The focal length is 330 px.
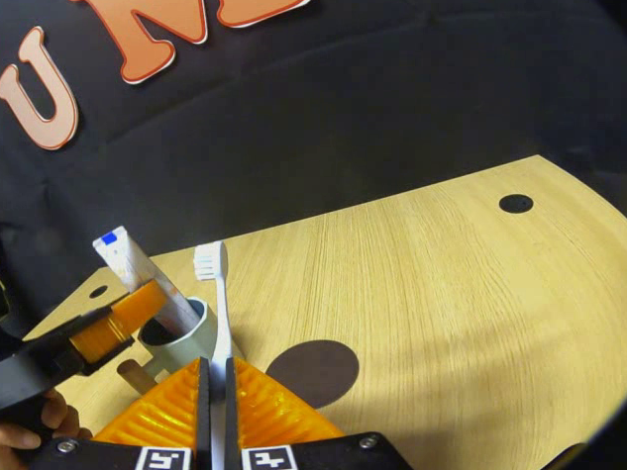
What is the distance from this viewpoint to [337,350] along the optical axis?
0.299m

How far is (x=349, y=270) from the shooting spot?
416mm

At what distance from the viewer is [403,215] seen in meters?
0.484

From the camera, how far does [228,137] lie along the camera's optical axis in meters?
0.504

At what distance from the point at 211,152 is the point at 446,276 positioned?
17.21 inches

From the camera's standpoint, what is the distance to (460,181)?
496mm

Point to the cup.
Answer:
[179,340]

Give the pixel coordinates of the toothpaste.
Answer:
(159,280)

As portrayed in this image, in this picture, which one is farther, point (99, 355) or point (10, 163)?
point (10, 163)

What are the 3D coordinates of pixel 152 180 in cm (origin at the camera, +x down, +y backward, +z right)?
(-12.8, -57.9, -32.3)

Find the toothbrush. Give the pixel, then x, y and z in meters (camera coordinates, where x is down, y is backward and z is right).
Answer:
[219,262], at (0.018, -0.173, -0.052)

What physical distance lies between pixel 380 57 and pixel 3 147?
3.129 feet

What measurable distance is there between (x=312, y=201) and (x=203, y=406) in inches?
19.56

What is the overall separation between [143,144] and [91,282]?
45.7 cm

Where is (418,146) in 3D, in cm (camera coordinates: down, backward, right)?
(-15.4, -48.1, 17.9)

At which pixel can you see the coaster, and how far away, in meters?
(313, 371), 0.282 meters

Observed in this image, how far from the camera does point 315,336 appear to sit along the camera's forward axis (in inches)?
12.84

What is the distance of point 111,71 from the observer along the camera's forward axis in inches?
16.54

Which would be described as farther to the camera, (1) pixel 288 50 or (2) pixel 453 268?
(1) pixel 288 50

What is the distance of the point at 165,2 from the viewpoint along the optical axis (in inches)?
12.99

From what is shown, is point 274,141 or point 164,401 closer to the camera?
point 164,401
